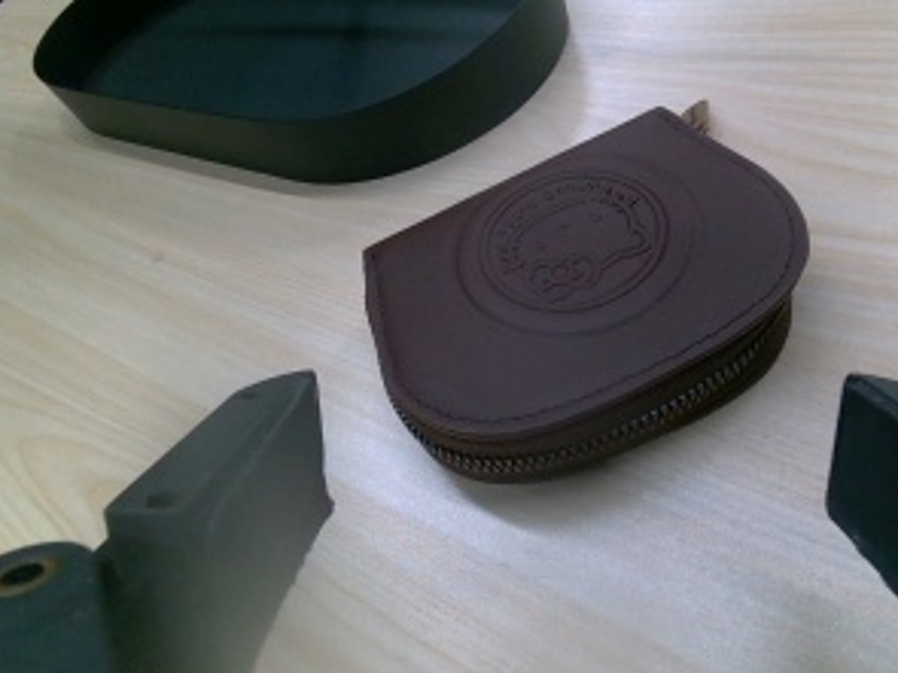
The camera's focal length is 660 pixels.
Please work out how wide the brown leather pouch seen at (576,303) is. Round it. 4 inches
